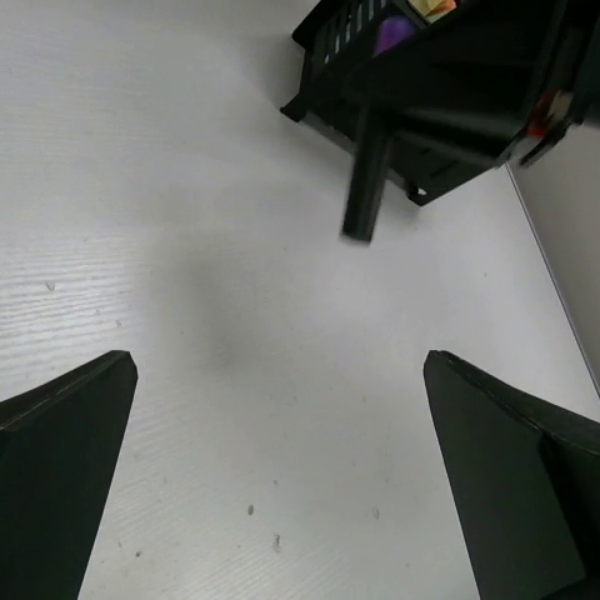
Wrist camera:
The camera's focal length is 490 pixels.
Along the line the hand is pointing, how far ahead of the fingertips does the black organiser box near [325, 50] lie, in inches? 13.5
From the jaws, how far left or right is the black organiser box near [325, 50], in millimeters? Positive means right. +31
